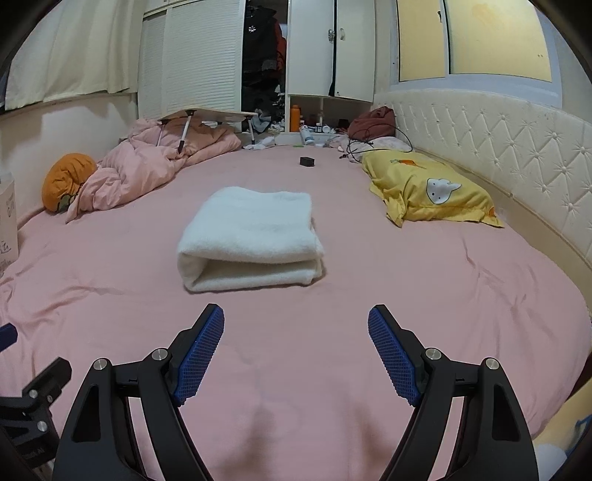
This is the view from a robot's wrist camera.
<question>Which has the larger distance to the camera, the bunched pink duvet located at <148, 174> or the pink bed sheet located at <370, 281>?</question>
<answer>the bunched pink duvet</answer>
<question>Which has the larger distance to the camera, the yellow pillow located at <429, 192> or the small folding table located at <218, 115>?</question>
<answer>the small folding table</answer>
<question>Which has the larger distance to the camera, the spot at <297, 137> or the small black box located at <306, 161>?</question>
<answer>the spot at <297, 137></answer>
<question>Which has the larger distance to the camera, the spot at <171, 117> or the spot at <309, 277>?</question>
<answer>the spot at <171, 117></answer>
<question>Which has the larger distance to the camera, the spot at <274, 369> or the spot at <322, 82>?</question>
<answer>the spot at <322, 82></answer>
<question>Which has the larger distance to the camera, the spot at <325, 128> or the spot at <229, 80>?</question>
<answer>the spot at <325, 128></answer>
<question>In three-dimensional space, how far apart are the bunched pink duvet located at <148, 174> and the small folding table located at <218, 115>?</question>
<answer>71.6 centimeters</answer>
